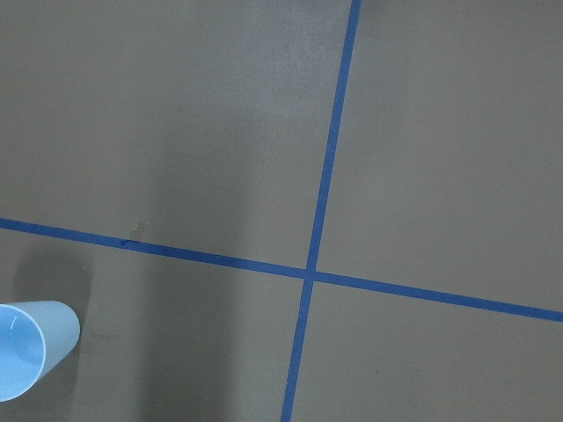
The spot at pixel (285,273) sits 0.413 m from the camera.
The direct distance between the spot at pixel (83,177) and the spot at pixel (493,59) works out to 0.449 m.
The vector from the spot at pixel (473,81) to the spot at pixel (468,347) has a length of 0.279 m.
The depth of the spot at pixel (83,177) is 0.414 m.
